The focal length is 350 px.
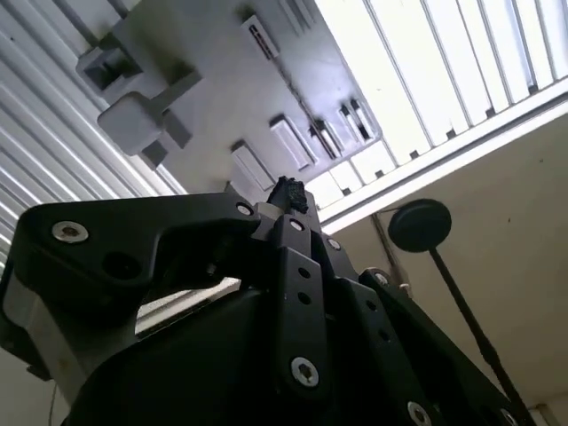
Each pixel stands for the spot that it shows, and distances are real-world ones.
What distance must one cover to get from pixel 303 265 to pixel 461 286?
162.6cm

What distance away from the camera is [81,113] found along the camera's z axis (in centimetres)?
34.4

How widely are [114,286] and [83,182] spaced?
375 mm

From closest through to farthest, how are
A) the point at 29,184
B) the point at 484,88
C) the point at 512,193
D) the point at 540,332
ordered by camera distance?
the point at 484,88, the point at 29,184, the point at 512,193, the point at 540,332

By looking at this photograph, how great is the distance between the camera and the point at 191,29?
0.984 feet

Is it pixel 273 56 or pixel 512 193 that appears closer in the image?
pixel 273 56

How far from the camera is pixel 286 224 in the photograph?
0.11 meters

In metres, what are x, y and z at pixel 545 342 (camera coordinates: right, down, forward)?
(1.280, 0.633, 1.695)

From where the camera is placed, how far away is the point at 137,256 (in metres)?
0.07

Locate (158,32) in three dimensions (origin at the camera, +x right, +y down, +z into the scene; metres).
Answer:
(-0.108, -0.156, 0.302)

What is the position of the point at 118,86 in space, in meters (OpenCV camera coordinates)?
(-0.137, -0.105, 0.291)

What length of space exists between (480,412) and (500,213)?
144.8 cm

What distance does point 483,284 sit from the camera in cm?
149.5

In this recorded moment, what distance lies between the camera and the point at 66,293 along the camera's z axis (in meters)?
0.06

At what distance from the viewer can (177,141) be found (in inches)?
12.49

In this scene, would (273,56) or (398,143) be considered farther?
(398,143)

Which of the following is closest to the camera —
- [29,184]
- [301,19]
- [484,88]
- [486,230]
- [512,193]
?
[301,19]

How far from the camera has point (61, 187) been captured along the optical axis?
387mm

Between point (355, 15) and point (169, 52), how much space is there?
16.5 centimetres

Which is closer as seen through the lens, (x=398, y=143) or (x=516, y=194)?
(x=398, y=143)

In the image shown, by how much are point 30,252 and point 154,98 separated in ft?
0.59

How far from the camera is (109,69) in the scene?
0.990 ft

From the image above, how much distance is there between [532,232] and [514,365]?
34.49 inches
